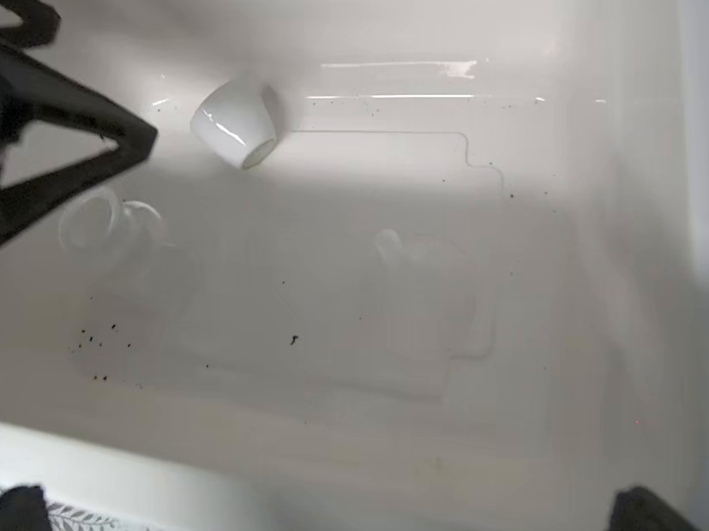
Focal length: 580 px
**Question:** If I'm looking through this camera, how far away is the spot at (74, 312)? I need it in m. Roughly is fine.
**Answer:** That's 0.35 m.

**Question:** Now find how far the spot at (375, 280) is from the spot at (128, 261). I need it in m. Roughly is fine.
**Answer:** The distance is about 0.16 m.

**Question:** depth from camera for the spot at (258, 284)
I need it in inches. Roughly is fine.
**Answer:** Roughly 13 in.

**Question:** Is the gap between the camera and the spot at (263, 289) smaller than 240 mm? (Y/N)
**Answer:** N

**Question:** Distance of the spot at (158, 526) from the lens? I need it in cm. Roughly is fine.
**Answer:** 13 cm, roughly.

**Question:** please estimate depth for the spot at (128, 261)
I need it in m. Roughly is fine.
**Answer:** 0.36 m or so.

